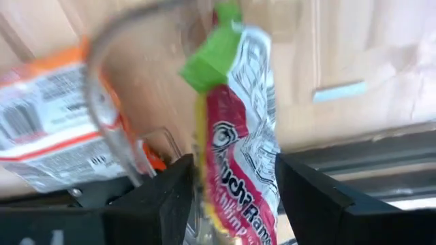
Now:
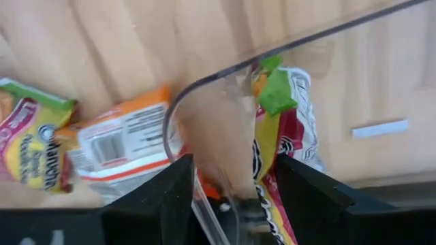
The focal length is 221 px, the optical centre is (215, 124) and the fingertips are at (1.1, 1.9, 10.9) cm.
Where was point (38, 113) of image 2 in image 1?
out of view
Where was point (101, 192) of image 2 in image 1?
[21, 173]
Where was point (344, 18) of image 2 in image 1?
out of view
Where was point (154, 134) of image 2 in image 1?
[79, 102]
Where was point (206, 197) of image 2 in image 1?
[154, 170]
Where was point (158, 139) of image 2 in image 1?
[84, 108]
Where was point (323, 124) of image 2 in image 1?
[282, 87]
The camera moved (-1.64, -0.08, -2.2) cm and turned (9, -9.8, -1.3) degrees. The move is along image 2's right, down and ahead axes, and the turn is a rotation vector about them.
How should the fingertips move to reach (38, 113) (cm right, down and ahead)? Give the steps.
Same point in image 1: out of view, so can't triangulate
Depth ≈ 21.2 cm
Right of the camera ≈ -17.2 cm
Down from the camera ≈ -1.0 cm
From the fingertips = (right, down, depth) − fingertips = (-17.2, -1.0, 21.2) − (1.1, 1.9, 10.9) = (-18.3, -2.9, 10.3) cm
Would the fingertips close on that exact spot? no
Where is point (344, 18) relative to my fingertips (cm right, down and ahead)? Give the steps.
Same point in image 1: out of view, so can't triangulate
Depth ≈ 16.0 cm
Right of the camera = (x − centre x) × depth ÷ focal length = (344 − 215) × 16.0 ÷ 221 = 9.3 cm
Down from the camera = (y − centre y) × depth ÷ focal length = (18 − 124) × 16.0 ÷ 221 = -7.7 cm
From the fingertips = (right, down, depth) − fingertips = (9.3, -7.7, 16.0) − (1.1, 1.9, 10.9) = (8.2, -9.6, 5.1) cm
Would the fingertips close on that exact spot? no
